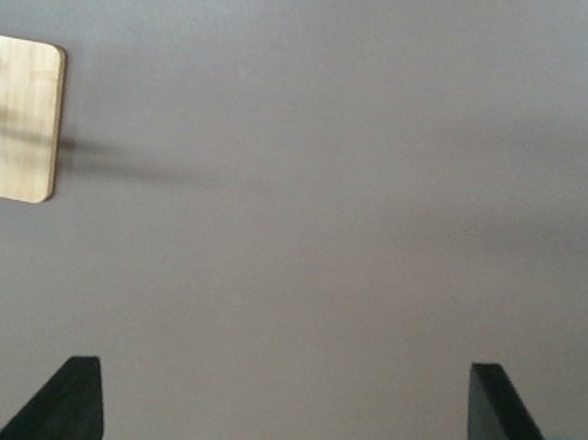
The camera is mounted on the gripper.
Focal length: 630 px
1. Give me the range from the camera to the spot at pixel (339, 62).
Estimated at 58.8 cm.
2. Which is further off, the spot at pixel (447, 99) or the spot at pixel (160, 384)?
My answer is the spot at pixel (160, 384).
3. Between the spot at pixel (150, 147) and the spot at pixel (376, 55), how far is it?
It's about 24.0 cm.
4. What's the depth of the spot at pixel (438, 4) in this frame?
Somewhere near 56.6 cm.
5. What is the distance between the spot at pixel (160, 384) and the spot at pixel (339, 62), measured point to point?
Just about 39.0 cm.
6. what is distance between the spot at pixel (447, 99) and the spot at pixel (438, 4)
Looks like 9.0 cm.
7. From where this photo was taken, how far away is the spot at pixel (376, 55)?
Close to 58.4 cm.
